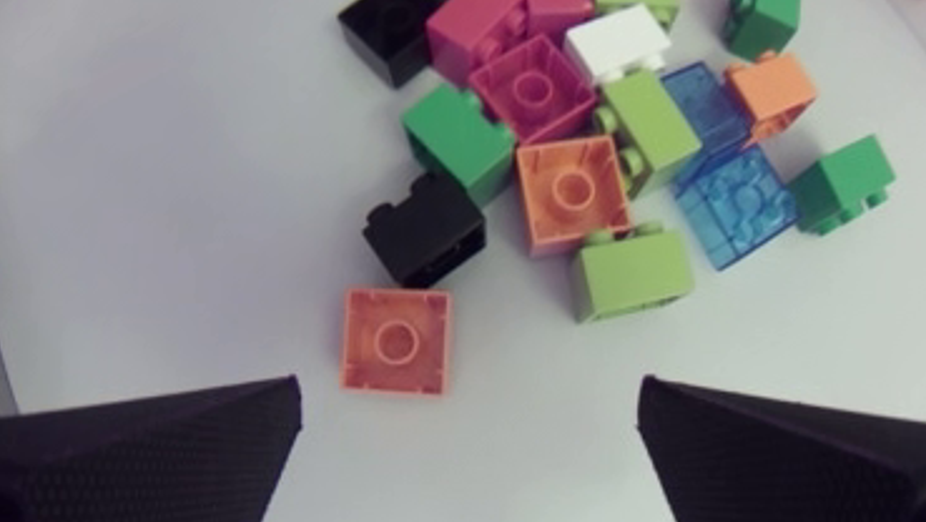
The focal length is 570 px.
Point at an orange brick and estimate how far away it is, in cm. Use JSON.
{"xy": [397, 340], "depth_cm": 17.1}
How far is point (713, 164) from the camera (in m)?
0.17
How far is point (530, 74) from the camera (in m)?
0.18
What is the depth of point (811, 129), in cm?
20.1
